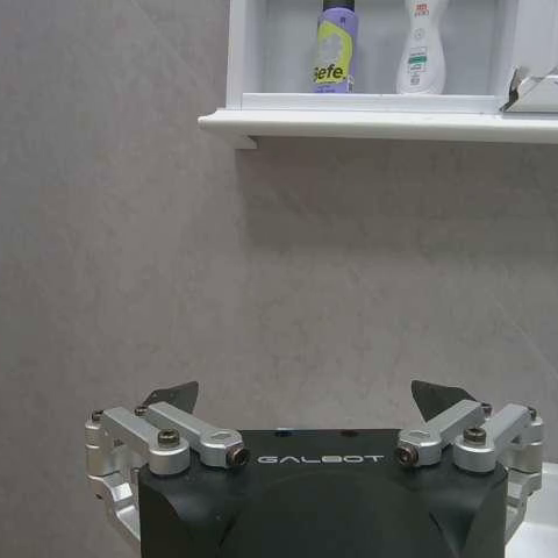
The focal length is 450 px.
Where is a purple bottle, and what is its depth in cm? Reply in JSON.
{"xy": [335, 35], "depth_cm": 45.6}
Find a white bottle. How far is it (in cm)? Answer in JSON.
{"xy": [421, 76], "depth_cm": 44.2}
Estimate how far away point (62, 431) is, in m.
0.658
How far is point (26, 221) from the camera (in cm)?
62.3
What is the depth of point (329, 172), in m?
0.545
